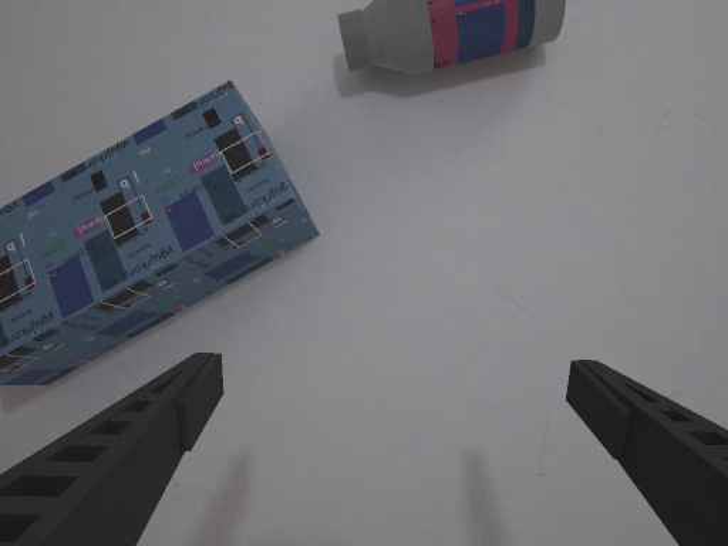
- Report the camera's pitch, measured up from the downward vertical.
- 16°
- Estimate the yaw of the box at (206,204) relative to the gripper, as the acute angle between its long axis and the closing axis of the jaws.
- 29°
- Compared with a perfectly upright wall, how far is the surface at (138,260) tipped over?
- 90°
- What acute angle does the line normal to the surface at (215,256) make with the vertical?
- 90°
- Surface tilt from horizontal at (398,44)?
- 63°
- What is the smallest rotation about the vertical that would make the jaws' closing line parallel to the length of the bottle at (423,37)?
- 11°
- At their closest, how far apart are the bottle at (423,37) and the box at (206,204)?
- 2.3 inches
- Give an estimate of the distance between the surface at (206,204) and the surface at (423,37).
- 5.4 inches
